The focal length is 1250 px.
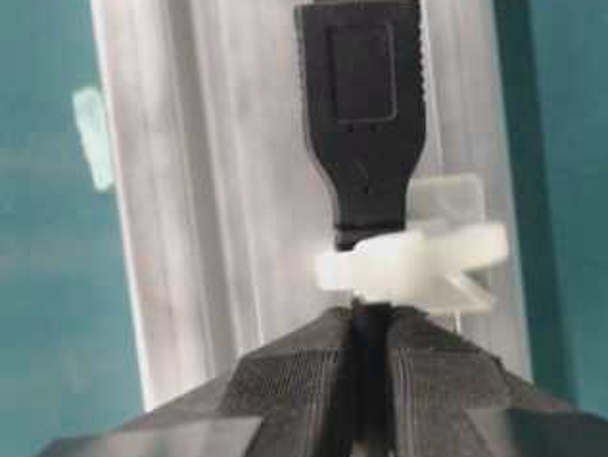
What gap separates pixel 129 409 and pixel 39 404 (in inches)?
0.62

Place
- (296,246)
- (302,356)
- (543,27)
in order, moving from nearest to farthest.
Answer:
(302,356) → (296,246) → (543,27)

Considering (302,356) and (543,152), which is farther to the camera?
(543,152)

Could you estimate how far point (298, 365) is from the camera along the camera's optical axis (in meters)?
0.125

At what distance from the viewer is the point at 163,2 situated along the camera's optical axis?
0.193 m

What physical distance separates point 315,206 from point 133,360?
0.161 ft

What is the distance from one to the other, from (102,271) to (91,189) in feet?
0.047

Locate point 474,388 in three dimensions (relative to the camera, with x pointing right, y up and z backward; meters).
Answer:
(0.016, -0.015, -0.114)

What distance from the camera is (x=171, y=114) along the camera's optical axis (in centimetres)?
19.3

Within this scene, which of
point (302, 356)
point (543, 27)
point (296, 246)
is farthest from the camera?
point (543, 27)

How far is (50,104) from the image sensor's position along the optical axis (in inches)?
8.58

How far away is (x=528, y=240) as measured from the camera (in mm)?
214

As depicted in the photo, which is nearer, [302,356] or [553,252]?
[302,356]

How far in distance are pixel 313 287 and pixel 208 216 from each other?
0.020 m

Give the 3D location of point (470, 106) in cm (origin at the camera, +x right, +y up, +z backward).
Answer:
(2.6, 1.9, -19.1)

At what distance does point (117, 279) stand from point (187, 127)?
0.037 m

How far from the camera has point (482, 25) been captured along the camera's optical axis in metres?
0.192

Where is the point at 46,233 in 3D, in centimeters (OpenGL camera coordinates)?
(-4.4, -0.1, -21.9)

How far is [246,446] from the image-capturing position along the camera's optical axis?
0.313ft

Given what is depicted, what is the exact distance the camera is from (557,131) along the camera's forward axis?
0.700 ft

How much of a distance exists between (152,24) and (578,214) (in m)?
0.078

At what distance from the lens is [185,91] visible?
7.60 inches
